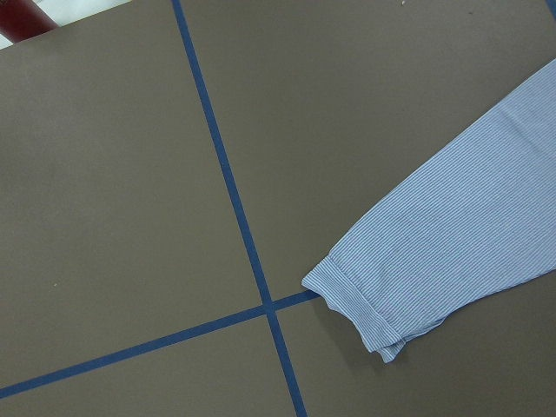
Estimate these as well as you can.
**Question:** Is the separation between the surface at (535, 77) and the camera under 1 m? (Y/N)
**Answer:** Y

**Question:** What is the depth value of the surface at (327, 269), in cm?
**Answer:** 42.2 cm

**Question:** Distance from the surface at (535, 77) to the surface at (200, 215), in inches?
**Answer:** 15.4 in

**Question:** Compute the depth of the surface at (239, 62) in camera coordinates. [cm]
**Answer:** 46.9 cm

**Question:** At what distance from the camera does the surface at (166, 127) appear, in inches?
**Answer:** 18.3 in

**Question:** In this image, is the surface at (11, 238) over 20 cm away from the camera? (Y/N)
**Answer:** Y

